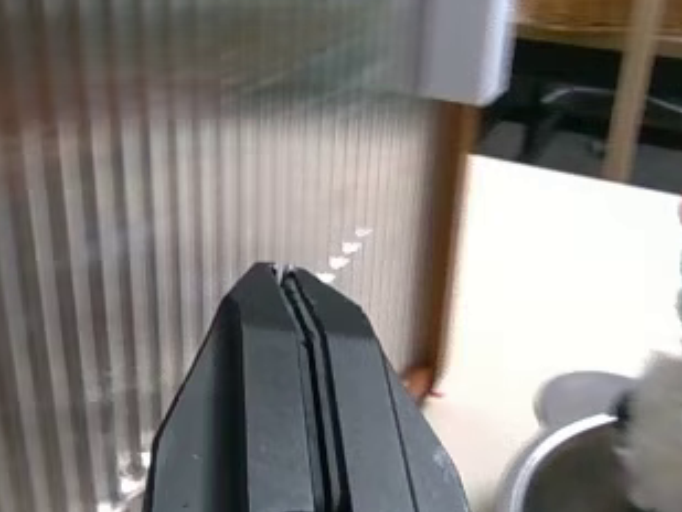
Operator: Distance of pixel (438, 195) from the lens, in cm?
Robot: 32.8 cm.
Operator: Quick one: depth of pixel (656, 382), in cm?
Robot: 29.9 cm.
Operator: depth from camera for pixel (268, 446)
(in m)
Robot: 0.072 m.
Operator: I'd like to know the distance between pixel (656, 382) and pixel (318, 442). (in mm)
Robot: 246 mm.
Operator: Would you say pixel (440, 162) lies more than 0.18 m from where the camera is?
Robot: Yes.
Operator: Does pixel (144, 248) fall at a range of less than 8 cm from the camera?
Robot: No.
